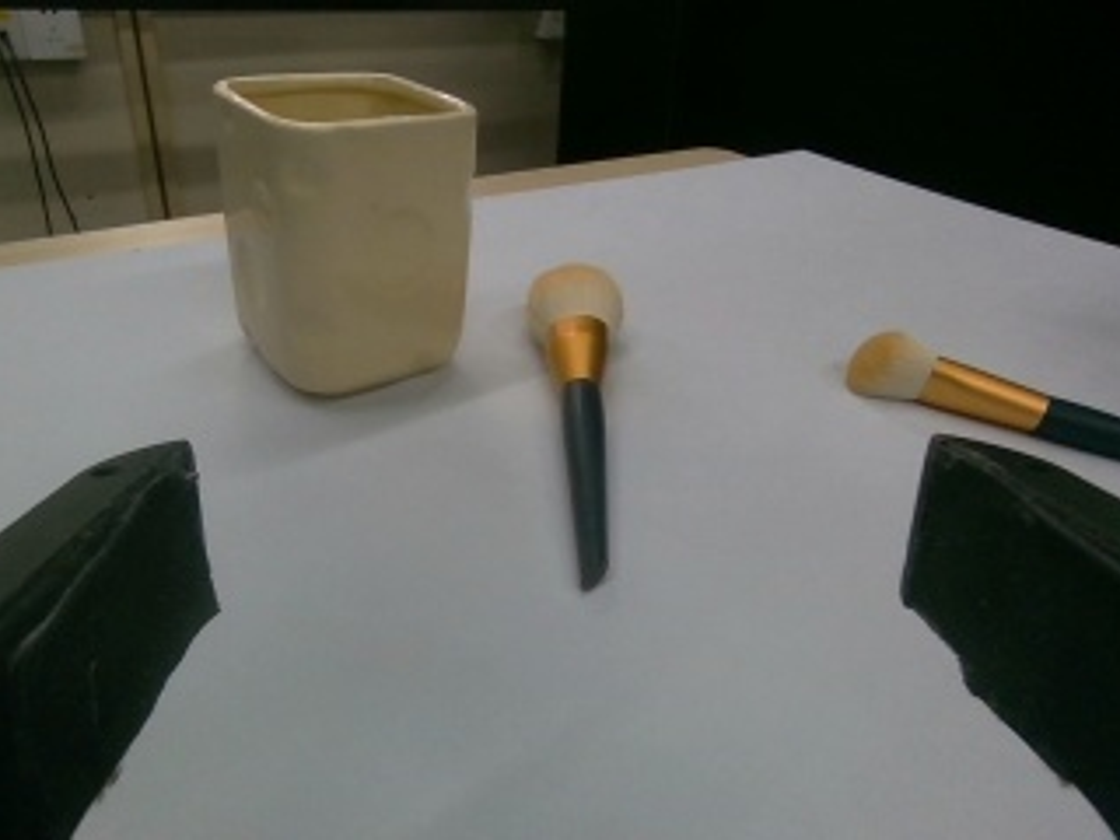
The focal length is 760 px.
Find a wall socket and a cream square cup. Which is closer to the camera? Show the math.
Wall socket: pixel (19, 33), depth ≈ 118.5 cm
Cream square cup: pixel (344, 222), depth ≈ 26.4 cm
Depths: 26.4 < 118.5
Closer: cream square cup
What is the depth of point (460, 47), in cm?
170.6
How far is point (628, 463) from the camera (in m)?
0.29
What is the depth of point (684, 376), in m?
0.35
